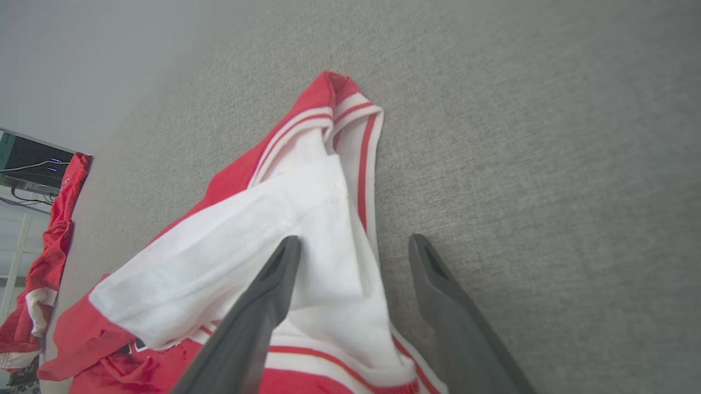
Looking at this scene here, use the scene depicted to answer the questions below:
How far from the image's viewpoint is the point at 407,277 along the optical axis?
4.11 inches

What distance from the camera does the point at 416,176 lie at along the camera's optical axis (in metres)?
0.11

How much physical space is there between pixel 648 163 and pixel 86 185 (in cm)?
63.3

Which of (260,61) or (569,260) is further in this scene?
(260,61)

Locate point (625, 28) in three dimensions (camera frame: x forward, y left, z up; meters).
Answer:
(0.083, -0.090, 0.063)

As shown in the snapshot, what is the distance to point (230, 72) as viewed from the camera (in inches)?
8.39

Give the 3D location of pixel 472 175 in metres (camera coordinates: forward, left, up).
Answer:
(0.099, -0.044, 0.016)

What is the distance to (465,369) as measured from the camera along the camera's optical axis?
62mm

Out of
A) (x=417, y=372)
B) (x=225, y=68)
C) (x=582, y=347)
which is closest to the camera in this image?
(x=582, y=347)

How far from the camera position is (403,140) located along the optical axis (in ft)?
0.38

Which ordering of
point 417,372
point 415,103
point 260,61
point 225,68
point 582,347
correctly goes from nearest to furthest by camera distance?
point 582,347 → point 417,372 → point 415,103 → point 260,61 → point 225,68

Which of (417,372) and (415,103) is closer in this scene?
(417,372)

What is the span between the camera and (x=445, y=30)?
11.7 cm

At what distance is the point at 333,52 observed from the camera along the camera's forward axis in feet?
0.49

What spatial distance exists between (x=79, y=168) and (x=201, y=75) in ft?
1.33

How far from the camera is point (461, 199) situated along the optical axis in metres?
0.10

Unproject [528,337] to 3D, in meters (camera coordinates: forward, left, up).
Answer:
(0.082, -0.054, -0.037)

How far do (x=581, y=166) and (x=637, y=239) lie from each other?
1.02 inches

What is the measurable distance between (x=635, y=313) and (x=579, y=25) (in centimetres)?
9.6

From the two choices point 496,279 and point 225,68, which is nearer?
point 496,279

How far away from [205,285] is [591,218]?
14.8 cm

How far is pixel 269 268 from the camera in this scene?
3.38 inches

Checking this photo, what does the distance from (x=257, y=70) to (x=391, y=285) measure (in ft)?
0.58
